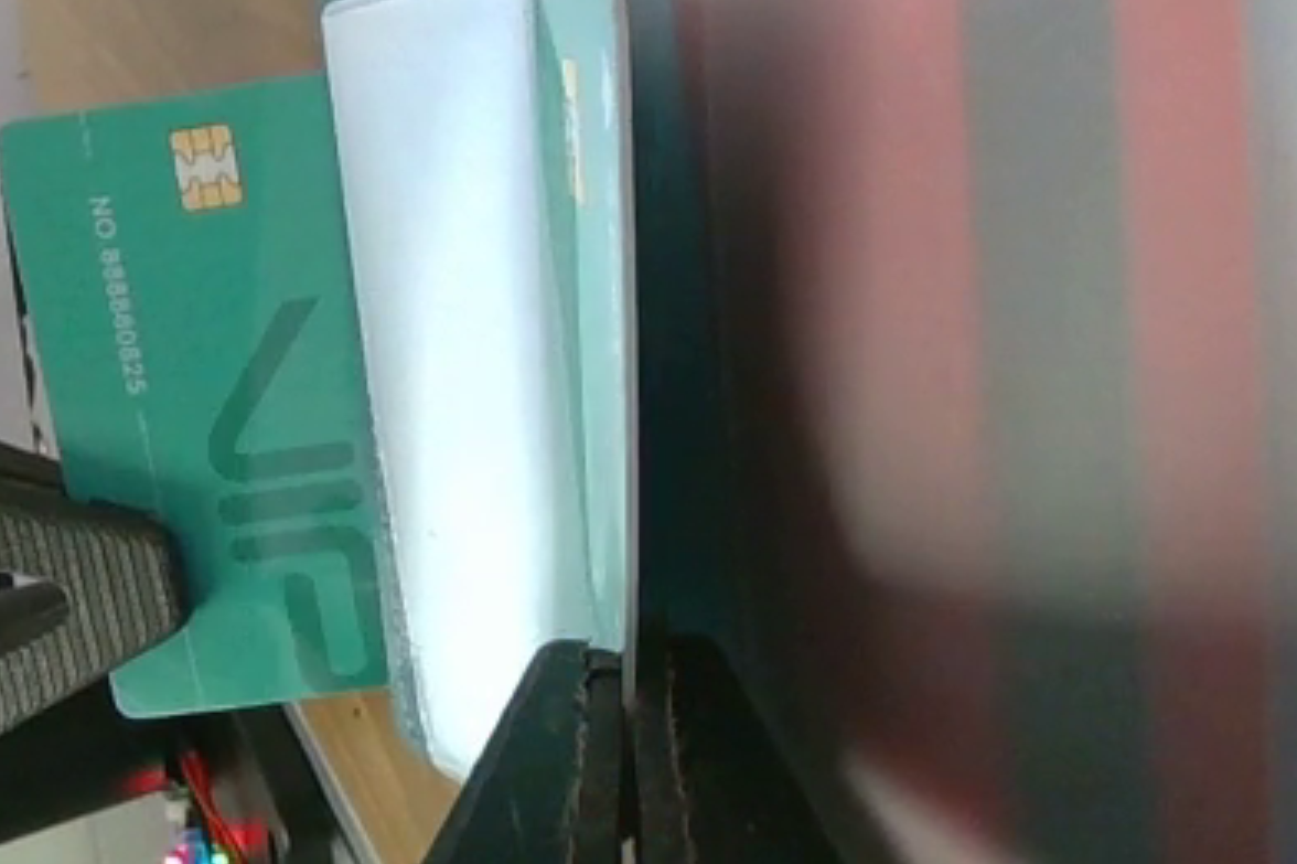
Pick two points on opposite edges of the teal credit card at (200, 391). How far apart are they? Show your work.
Actual size ≈ 8.2 cm
Opposite edges: (159, 100), (245, 703)
Apparent size = √((245 − 159)² + (703 − 100)²) = 609 px
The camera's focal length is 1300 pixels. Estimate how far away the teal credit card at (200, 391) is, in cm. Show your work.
Depth = focal length × actual size ÷ apparent size = 1300 × 8.2 ÷ 609 = 17.5 cm
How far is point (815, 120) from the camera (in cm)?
9.4
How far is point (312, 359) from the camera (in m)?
0.171
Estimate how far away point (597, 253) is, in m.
0.100
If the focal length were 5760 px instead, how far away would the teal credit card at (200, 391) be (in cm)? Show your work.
Depth = focal length × actual size ÷ apparent size = 5760 × 8.2 ÷ 609 = 77.6 cm
